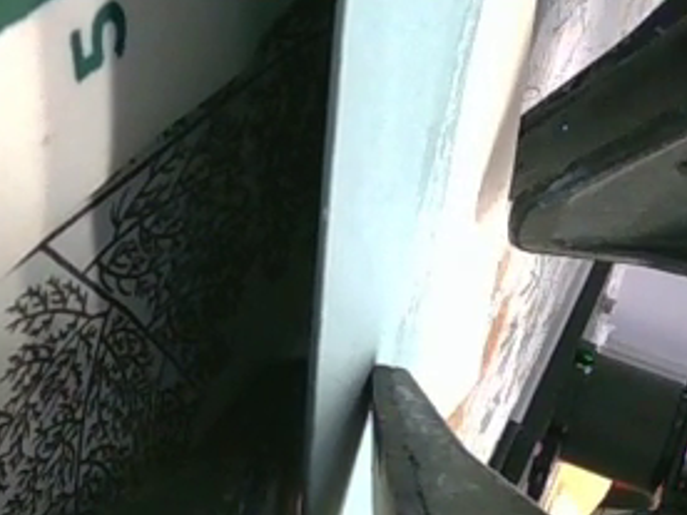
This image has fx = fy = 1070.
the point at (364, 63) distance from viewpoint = 11.4 cm
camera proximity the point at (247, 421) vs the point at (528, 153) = The point at (247, 421)
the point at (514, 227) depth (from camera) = 21.4 cm
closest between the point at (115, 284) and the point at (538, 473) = The point at (115, 284)
